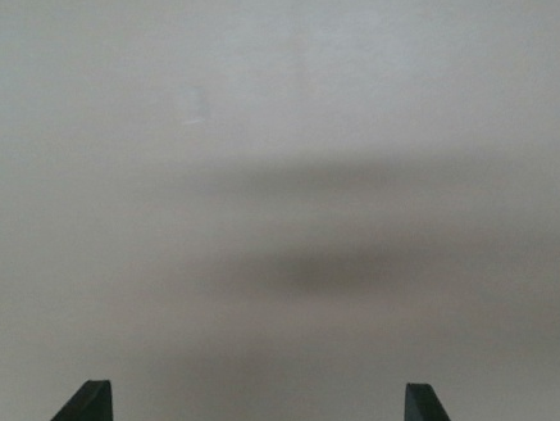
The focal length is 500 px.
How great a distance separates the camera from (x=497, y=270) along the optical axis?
44.1 centimetres

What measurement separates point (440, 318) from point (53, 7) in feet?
1.445

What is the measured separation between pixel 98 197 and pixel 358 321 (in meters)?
0.268

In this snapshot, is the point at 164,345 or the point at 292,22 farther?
the point at 164,345

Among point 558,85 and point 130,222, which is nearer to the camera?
point 558,85

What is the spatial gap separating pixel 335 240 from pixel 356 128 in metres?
0.101

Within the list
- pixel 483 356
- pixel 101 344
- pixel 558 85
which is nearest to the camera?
pixel 558 85

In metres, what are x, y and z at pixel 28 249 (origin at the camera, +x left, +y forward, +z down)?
(0.240, 0.479, 0.037)

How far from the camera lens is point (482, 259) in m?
0.440

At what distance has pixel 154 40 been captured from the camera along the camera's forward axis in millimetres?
425

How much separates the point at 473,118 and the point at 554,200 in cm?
10.2

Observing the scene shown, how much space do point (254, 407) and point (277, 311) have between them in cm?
10.6

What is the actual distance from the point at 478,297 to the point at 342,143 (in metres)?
0.187

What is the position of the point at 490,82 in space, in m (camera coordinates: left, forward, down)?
(-0.175, 0.407, -0.106)

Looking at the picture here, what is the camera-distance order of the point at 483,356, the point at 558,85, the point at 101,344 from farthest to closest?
the point at 101,344 → the point at 483,356 → the point at 558,85

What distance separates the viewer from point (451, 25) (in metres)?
0.400

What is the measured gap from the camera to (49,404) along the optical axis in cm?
51.5

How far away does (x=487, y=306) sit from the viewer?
44.9 cm

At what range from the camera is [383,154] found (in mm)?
428

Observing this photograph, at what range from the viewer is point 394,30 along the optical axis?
405mm

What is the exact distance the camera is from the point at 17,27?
0.434m

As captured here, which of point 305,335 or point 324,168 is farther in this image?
point 305,335

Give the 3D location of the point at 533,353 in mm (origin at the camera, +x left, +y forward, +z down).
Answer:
(-236, 454, 133)
